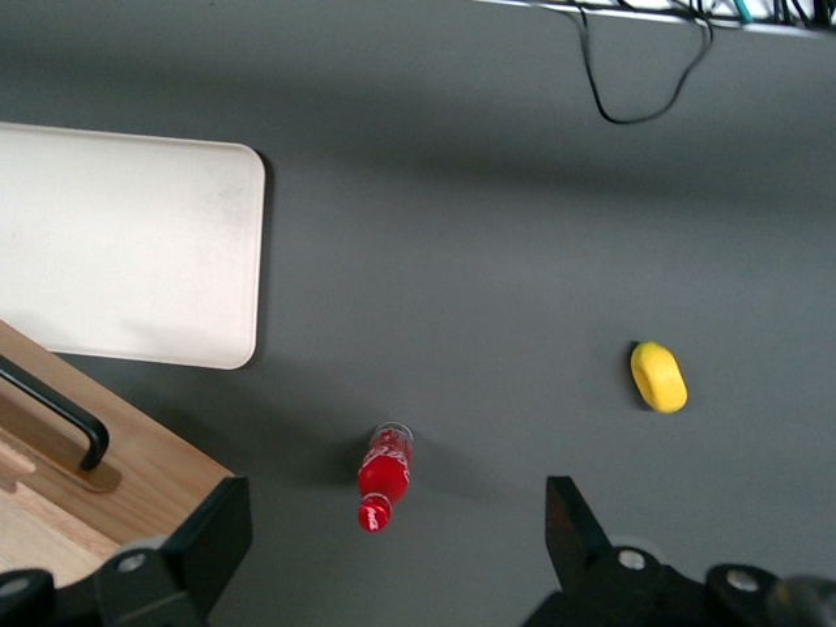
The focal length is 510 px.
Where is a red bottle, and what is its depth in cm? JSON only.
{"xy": [384, 470], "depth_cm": 50.1}
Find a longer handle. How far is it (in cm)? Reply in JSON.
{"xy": [13, 372], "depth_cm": 33.1}
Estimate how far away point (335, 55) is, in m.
0.582
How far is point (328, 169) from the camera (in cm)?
59.5
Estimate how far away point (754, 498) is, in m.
0.630
